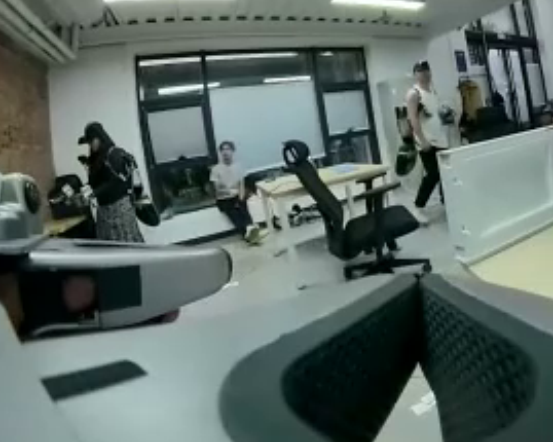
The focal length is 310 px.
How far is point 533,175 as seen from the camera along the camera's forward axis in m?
0.549

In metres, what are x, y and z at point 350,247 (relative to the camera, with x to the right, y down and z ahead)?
(0.443, 0.175, 1.972)

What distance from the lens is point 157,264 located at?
169 mm

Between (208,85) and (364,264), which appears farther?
(208,85)

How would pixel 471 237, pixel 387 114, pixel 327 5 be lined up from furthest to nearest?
pixel 387 114
pixel 327 5
pixel 471 237

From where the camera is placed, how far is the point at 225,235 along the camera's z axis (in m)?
4.544

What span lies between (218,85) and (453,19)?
12.039ft

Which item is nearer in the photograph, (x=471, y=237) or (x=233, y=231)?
(x=471, y=237)

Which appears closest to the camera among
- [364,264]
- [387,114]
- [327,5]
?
[364,264]

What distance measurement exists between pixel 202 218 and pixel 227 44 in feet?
7.755

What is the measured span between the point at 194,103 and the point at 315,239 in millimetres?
2507

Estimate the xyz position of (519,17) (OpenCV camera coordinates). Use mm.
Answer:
(3767, -3256, 3237)

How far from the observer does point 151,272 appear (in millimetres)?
168

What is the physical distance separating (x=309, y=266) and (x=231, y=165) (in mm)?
2000

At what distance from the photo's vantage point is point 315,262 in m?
2.940

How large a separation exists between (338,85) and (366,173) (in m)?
2.757

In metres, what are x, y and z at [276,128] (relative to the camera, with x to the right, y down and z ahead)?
(-0.046, -1.315, 4.593)

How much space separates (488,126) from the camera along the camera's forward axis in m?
1.933

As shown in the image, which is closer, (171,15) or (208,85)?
(171,15)

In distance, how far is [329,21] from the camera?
13.408 feet

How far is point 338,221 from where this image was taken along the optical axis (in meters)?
1.998

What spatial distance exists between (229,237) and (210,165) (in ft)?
3.273

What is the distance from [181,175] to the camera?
4.559 metres
